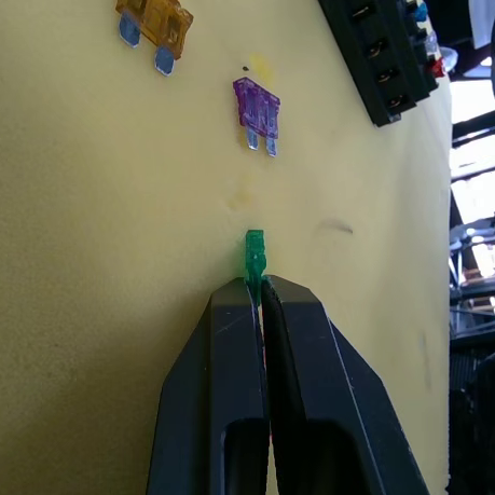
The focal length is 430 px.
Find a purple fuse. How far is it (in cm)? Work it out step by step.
Location: (256, 110)
Endpoints: (254, 81), (267, 153)
Size in the image = √((267 − 254)² + (153 − 81)²) = 73 px
Actual size ≈ 2.1 cm
Distance = focal length × actual size / size in the image = 430 × 2.1 / 73 = 12.4 cm
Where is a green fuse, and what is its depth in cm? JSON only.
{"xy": [253, 255], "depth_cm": 10.3}
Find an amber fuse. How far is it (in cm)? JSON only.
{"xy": [154, 24], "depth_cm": 9.8}
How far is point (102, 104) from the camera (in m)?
0.082
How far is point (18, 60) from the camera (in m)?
0.071
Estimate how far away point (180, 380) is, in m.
0.070
